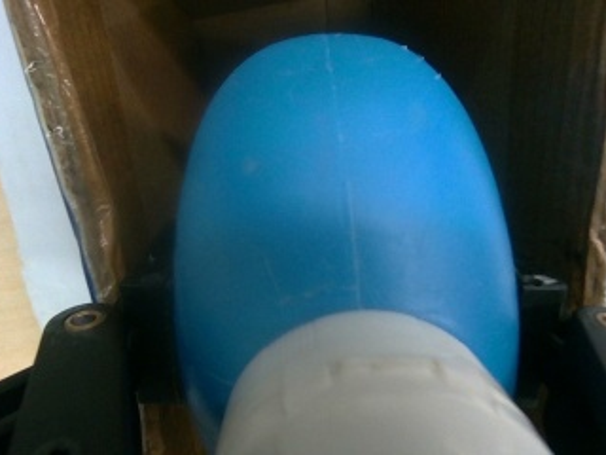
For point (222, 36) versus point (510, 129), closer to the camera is point (510, 129).
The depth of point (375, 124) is 7.2 cm.
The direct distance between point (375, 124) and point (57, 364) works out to 6.4 cm.
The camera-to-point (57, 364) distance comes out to 6.0 cm.
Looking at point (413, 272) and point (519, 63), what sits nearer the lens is point (413, 272).
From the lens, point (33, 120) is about 22.5 cm away.
